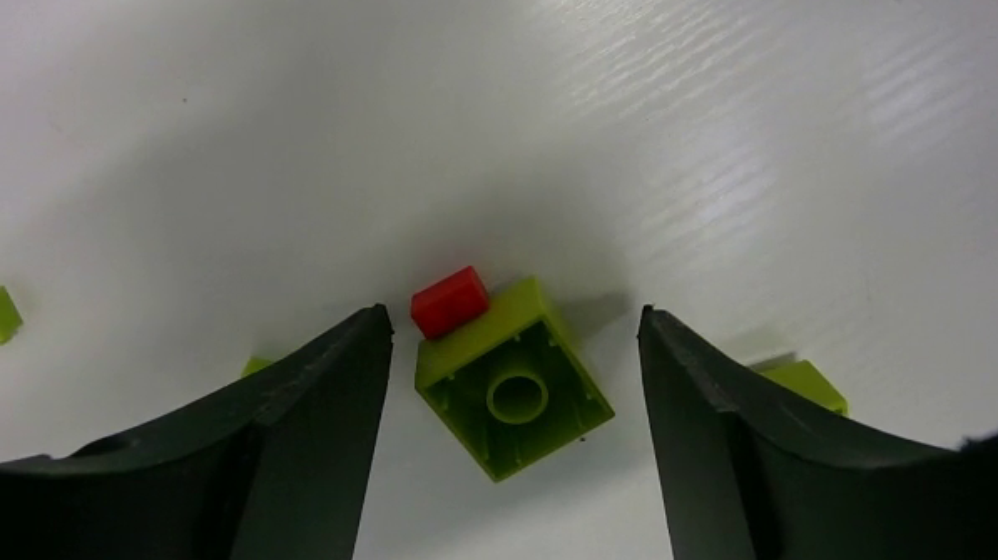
<question>Shifting my gaze from the small square yellow-green lego brick located at <9, 315> to the tiny red plastic lego brick located at <458, 298> in this shot, do my eyes move left or right?</question>
<answer>Right.</answer>
<question>If this photo were rotated 90 degrees counterclockwise, would the small square yellow-green lego brick located at <9, 315> be below or above the tiny red plastic lego brick located at <458, 298>?</question>
<answer>Below.</answer>
